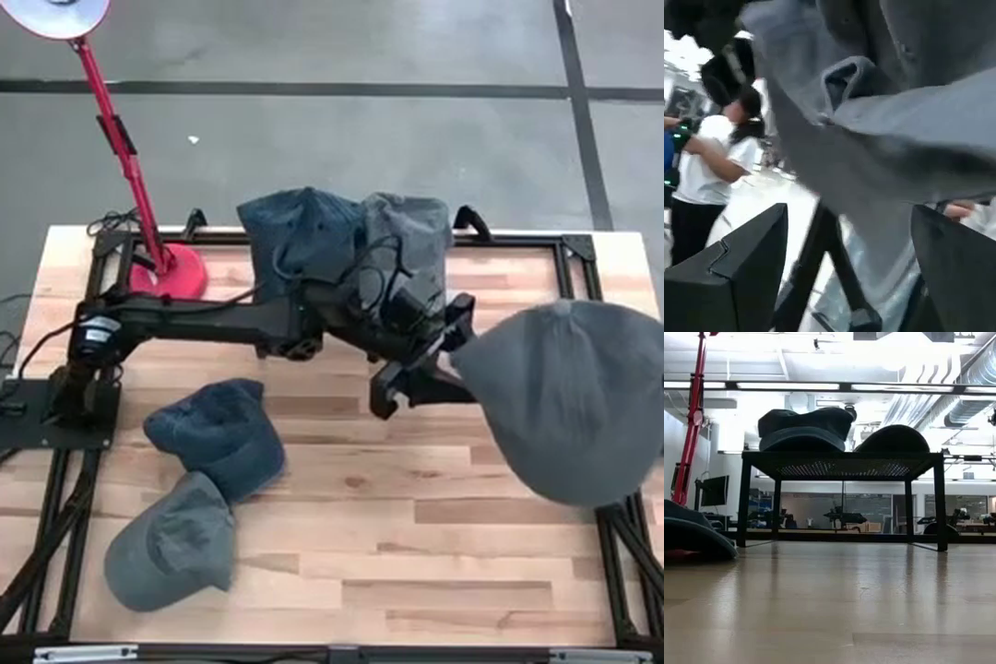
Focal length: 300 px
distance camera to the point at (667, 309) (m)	0.036
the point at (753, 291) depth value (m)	0.069
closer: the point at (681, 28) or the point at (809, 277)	point at (681, 28)
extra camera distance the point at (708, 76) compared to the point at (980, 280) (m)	0.199
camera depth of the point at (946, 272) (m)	0.079
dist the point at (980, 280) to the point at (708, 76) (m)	0.266
